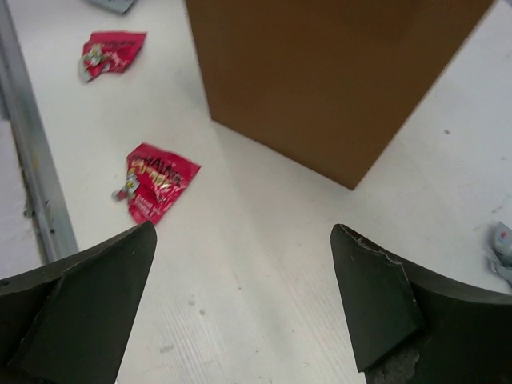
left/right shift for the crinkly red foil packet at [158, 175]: left 0.114 m
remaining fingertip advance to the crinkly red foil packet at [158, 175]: 0.179 m
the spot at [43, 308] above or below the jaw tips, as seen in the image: below
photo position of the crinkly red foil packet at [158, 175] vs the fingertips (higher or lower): higher
